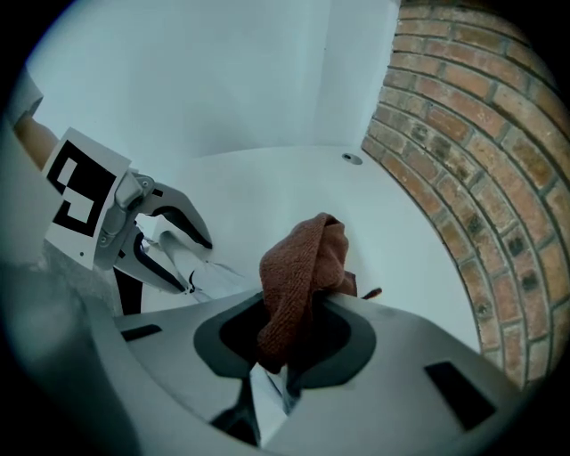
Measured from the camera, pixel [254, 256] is 0.197 m away.
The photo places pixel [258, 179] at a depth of 0.303 m.
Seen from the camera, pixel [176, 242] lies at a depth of 0.166 m.
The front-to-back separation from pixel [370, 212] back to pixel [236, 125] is 0.101 m.
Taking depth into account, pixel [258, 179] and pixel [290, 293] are 0.280 m apart.
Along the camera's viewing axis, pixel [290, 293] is 0.074 m out.
